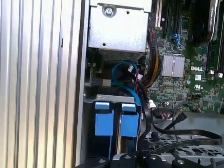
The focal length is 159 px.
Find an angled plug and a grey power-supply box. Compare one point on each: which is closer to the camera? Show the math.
Angled plug: pixel (181, 117), depth ≈ 30.6 cm
Grey power-supply box: pixel (117, 26), depth ≈ 16.8 cm
Comparison: 16.8 < 30.6
Closer: grey power-supply box
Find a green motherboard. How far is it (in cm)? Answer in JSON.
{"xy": [196, 80], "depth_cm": 32.9}
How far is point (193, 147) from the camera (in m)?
0.300
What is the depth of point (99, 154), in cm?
29.4
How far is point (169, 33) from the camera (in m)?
0.316
